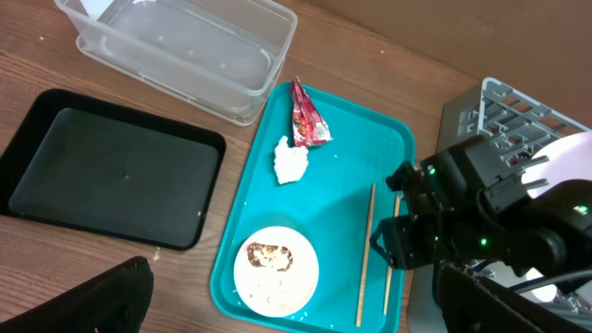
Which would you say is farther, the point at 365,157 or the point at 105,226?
the point at 365,157

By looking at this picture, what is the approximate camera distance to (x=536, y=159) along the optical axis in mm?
591

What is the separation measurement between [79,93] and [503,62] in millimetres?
829

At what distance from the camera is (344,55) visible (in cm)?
64.5

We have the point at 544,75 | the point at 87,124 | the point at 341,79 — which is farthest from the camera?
the point at 544,75

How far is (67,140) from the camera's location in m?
0.44

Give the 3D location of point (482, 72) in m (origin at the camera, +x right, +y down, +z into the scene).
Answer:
(0.440, -0.225, 0.707)

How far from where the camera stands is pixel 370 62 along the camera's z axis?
659mm

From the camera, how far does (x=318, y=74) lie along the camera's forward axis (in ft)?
2.00

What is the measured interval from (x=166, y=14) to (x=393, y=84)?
0.48 m

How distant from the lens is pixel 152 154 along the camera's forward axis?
0.47 metres

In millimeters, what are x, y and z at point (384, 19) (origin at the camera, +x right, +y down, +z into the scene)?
(192, -324, 655)

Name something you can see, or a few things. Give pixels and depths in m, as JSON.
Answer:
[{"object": "black tray", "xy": [112, 166], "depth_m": 0.447}]

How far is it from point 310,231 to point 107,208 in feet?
1.00

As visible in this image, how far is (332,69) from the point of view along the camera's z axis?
2.047 ft

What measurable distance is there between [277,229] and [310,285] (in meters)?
0.10

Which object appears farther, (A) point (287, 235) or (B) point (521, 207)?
(A) point (287, 235)

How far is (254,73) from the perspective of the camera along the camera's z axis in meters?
0.56
